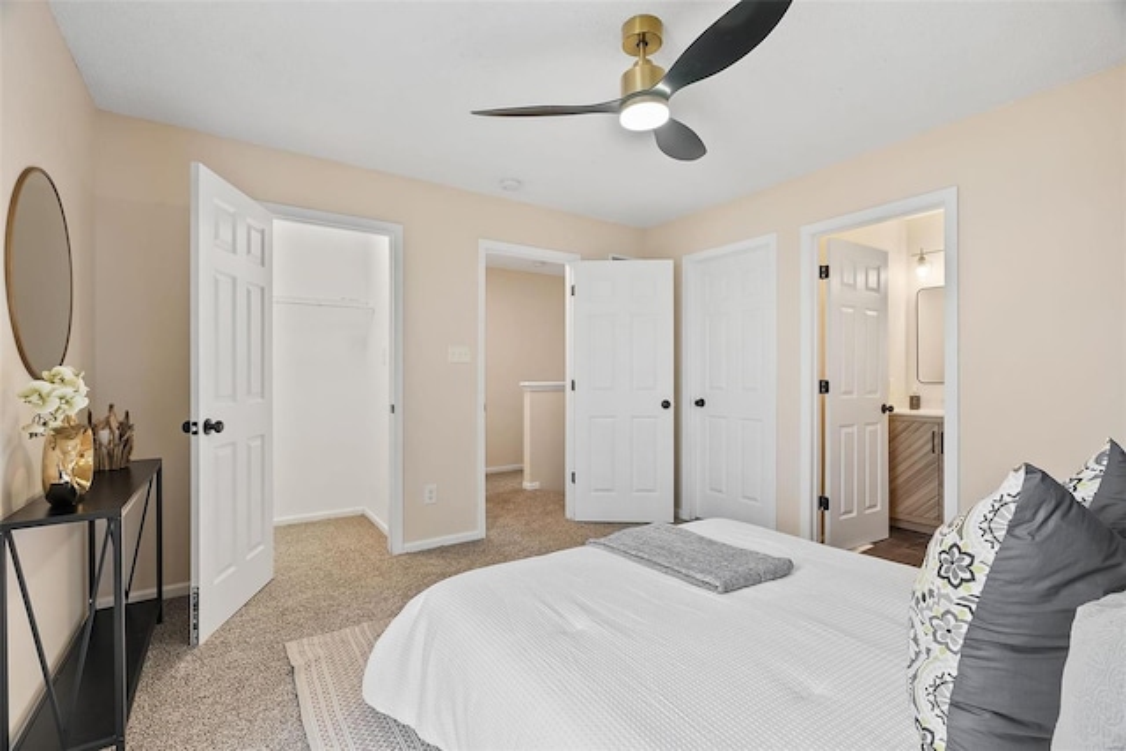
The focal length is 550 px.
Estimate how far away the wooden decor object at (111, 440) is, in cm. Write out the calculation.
Edge pixels: (111, 403), (111, 470)
True size ≈ 27.2 cm
Size in pixels = 470 − 403 = 67 px
Distance = focal length × true size ÷ size in pixels = 550 × 27.2 ÷ 67 = 223.3 cm
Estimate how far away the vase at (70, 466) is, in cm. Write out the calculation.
Edge pixels: (67, 424), (67, 510)
True size ≈ 26.9 cm
Size in pixels = 510 − 424 = 86 px
Distance = focal length × true size ÷ size in pixels = 550 × 26.9 ÷ 86 = 172.0 cm
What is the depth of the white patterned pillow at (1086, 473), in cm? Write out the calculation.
Edge pixels: (1113, 441), (1066, 488)
True size ≈ 12.3 cm
Size in pixels = √((1113 − 1066)² + (488 − 441)²) = 66 px
Distance = focal length × true size ÷ size in pixels = 550 × 12.3 ÷ 66 = 102.5 cm
